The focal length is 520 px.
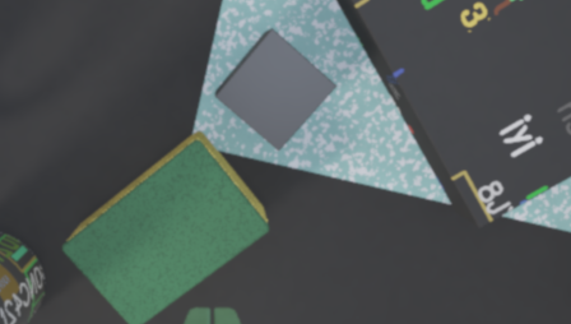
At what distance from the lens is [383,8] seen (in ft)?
0.898

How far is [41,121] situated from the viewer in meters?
0.292

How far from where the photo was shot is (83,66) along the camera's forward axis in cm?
28.9

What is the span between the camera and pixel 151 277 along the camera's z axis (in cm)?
27.8

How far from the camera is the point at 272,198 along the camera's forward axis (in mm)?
319

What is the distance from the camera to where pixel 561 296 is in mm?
355

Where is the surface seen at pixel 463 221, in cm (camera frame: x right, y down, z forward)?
(10.5, 3.6, 33.7)

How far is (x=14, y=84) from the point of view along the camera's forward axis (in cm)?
28.6

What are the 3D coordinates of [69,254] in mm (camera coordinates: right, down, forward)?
(-118, 50, 270)

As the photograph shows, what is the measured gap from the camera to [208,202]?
0.274 meters
